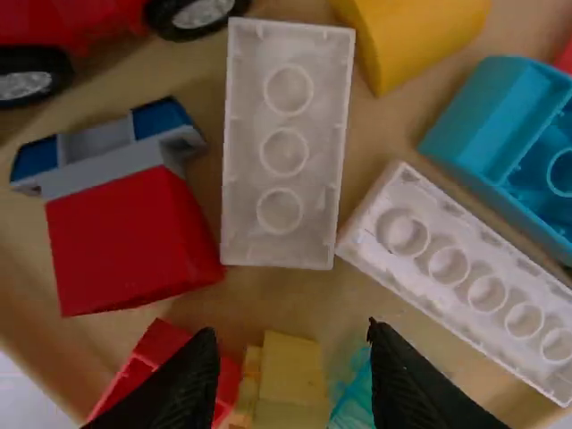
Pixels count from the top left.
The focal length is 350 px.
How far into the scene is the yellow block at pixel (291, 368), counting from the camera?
Approximately 3.9 in
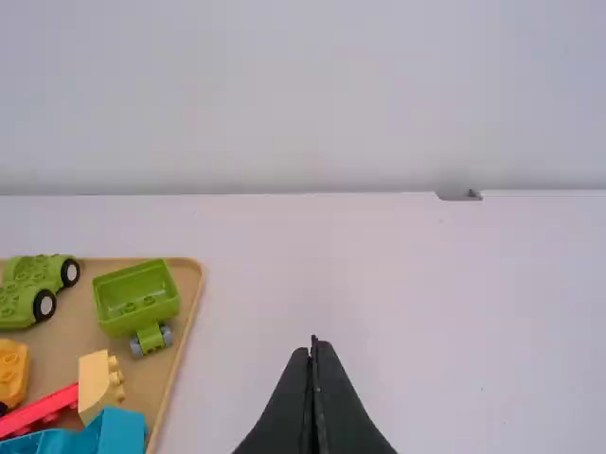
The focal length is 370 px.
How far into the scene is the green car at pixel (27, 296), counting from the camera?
Approximately 13.0 in
